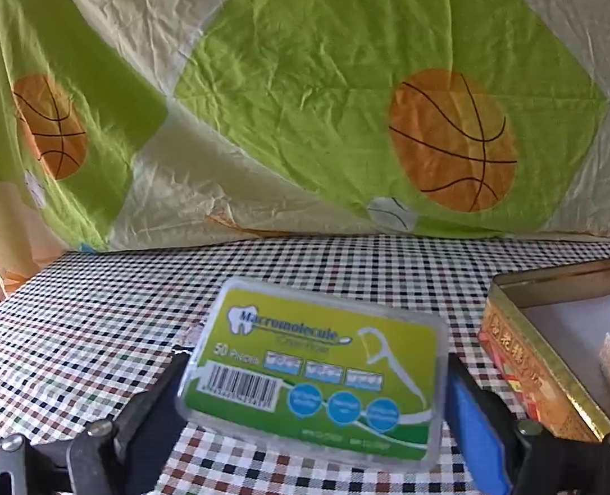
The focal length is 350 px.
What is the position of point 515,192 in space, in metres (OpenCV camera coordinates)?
(0.249, -0.068, 0.351)

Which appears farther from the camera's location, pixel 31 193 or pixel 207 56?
pixel 31 193

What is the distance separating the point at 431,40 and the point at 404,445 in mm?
362

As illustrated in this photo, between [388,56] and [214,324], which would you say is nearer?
[214,324]

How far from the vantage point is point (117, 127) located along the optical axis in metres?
0.367

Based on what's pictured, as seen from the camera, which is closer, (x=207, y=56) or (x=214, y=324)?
(x=214, y=324)

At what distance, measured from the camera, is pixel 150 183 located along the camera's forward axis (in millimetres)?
401

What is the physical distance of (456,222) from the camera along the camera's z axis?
0.390 m

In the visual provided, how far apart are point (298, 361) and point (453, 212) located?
13.32 inches

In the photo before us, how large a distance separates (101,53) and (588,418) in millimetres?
573

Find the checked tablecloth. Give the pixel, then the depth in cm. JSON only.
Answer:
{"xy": [101, 320], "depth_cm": 30.0}

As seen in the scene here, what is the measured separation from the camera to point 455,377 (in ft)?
0.300

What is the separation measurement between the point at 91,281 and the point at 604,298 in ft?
1.953

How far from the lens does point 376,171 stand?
14.23 inches

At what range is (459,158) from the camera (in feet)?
1.125

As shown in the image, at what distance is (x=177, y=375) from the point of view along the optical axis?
93 millimetres

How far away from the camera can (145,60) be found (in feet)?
1.081

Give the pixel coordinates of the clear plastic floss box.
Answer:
[317, 371]

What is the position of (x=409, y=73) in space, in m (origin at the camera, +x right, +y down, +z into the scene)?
(0.106, -0.183, 0.313)
